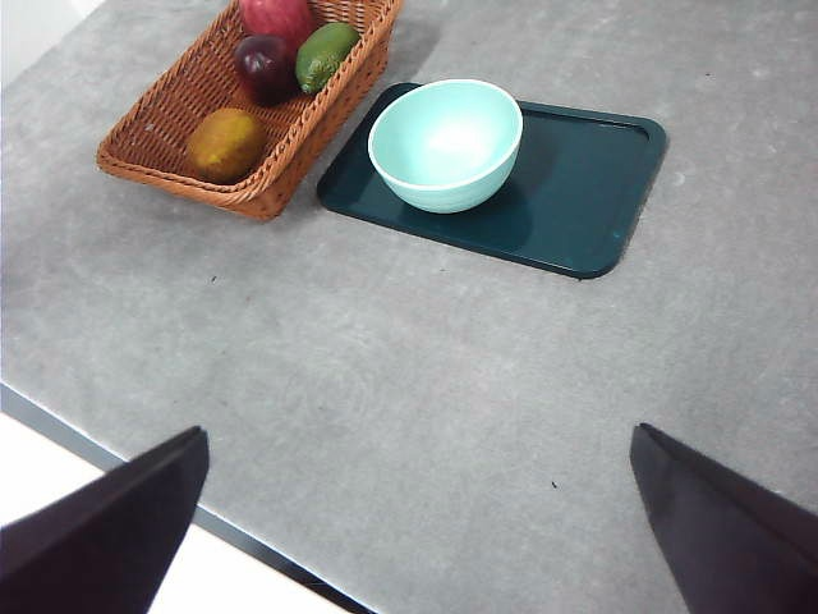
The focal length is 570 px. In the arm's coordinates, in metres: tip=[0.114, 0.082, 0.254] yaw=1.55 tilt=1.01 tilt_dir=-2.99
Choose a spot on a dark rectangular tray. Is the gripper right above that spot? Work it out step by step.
Dark rectangular tray: pixel (580, 192)
Spot straight below the gripper: (534, 610)
Offset right in the image: about 0.069 m
Offset up in the image: about 0.290 m
Image right, in the arm's axes = (cos(yaw), sin(yaw)) = (cos(1.55), sin(1.55)) = (0.021, 1.000)
Image up, in the arm's axes = (-sin(yaw), cos(yaw)) = (-1.000, 0.021)
Move = offset right * image right + offset up * image up = 0.069 * (0.021, 1.000) + 0.290 * (-1.000, 0.021) = (-0.289, 0.075) m
Target = tip + move = (0.114, 0.082) + (-0.289, 0.075) = (-0.175, 0.157) m
Distance to move = sqrt((-0.289)^2 + 0.075^2) = 0.299 m
Lined up (within 0.02 m)? 0.299 >= 0.02, so no
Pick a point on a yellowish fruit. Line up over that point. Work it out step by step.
Yellowish fruit: pixel (225, 145)
Spot straight below the gripper: (534, 610)
Offset right in the image: about -0.216 m
Offset up in the image: about 0.349 m
Image right, in the arm's axes = (cos(yaw), sin(yaw)) = (cos(1.55), sin(1.55)) = (0.021, 1.000)
Image up, in the arm's axes = (-sin(yaw), cos(yaw)) = (-1.000, 0.021)
Move = offset right * image right + offset up * image up = -0.216 * (0.021, 1.000) + 0.349 * (-1.000, 0.021) = (-0.354, -0.209) m
Target = tip + move = (0.114, 0.082) + (-0.354, -0.209) = (-0.240, -0.127) m
Distance to move = sqrt((-0.354)^2 + (-0.209)^2) = 0.411 m
Lined up to begin with (within 0.02 m)? 0.411 >= 0.02, so no
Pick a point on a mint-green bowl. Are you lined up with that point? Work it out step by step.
Mint-green bowl: pixel (445, 142)
Spot straight below the gripper: (534, 610)
Offset right in the image: about -0.034 m
Offset up in the image: about 0.353 m
Image right, in the arm's axes = (cos(yaw), sin(yaw)) = (cos(1.55), sin(1.55)) = (0.021, 1.000)
Image up, in the arm's axes = (-sin(yaw), cos(yaw)) = (-1.000, 0.021)
Move = offset right * image right + offset up * image up = -0.034 * (0.021, 1.000) + 0.353 * (-1.000, 0.021) = (-0.354, -0.027) m
Target = tip + move = (0.114, 0.082) + (-0.354, -0.027) = (-0.240, 0.055) m
Distance to move = sqrt((-0.354)^2 + (-0.027)^2) = 0.355 m
Lined up (within 0.02 m)? 0.355 >= 0.02, so no
